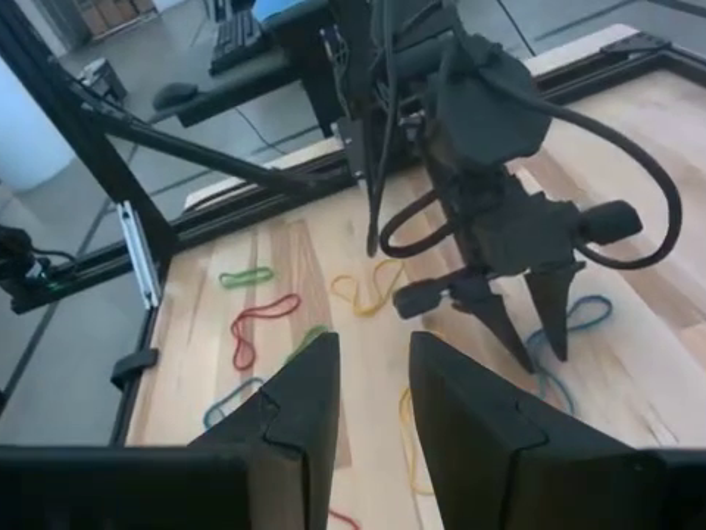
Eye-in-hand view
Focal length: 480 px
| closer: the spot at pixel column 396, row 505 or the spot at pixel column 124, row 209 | The spot at pixel column 396, row 505 |
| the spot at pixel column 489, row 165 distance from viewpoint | 28.5 cm |
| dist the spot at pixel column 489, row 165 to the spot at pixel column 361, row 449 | 24.0 cm |
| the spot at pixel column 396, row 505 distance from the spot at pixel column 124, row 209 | 52.1 cm |
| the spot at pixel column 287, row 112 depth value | 292.9 cm |
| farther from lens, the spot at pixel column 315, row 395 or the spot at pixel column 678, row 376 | The spot at pixel column 678, row 376 |
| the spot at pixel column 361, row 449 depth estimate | 38.2 cm |
